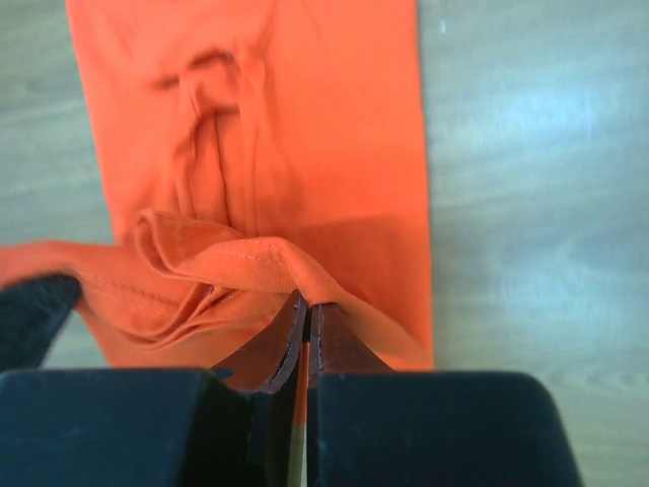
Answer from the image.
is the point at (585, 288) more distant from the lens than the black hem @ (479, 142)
I can't answer that: there isn't a black hem in the photo.
